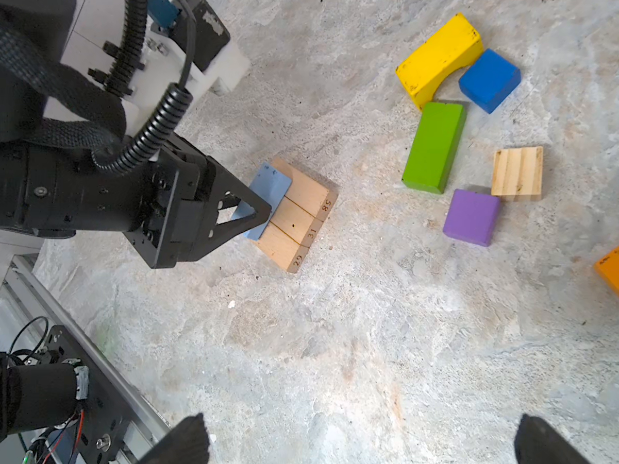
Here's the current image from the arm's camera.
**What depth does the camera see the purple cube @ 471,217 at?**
approx. 21.6 cm

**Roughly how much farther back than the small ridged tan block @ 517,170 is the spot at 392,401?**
approx. 3.1 cm

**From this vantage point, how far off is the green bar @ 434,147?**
approx. 24.2 cm

